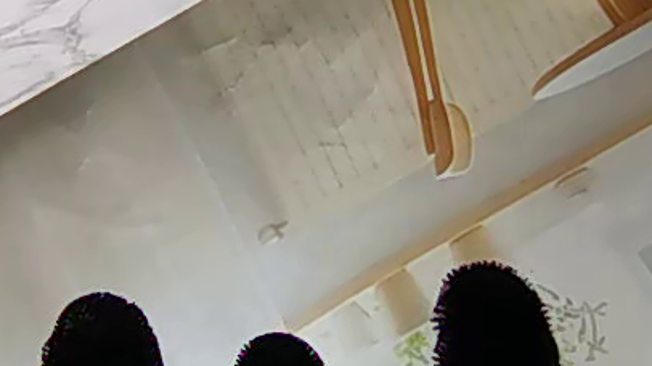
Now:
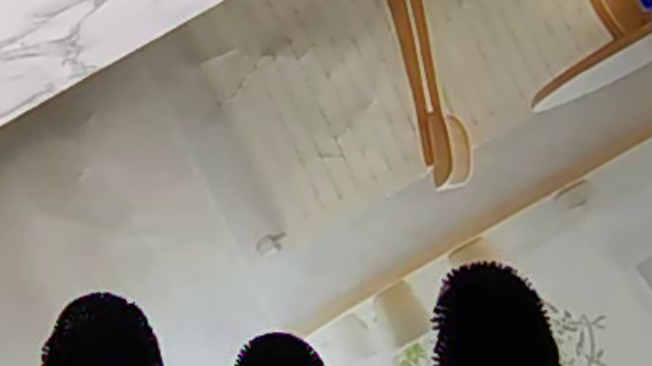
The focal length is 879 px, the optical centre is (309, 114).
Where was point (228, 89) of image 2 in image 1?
[229, 78]
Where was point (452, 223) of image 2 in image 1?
[453, 212]
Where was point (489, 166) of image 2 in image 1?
[489, 154]
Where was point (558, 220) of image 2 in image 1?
[559, 209]
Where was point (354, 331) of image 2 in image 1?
[355, 319]
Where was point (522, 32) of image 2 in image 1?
[522, 20]
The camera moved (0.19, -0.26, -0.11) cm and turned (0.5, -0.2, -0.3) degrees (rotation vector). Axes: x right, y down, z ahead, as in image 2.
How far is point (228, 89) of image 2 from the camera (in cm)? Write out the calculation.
In image 1: (229, 78)
Lens distortion: small
Corrected for the turn = (229, 78) rotated by (-0.5, 0.2, 0.3) degrees = (232, 85)
Parallax in x = 232 - 228 = 4 px, too small to triangulate
Depth ≈ 54.7 cm
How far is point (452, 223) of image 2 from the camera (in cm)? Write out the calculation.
In image 1: (453, 212)
Lens distortion: small
Corrected for the turn = (453, 212) rotated by (-0.5, 0.2, 0.3) degrees = (456, 221)
Parallax in x = 456 - 452 = 4 px, too small to triangulate
Depth ≈ 58.8 cm
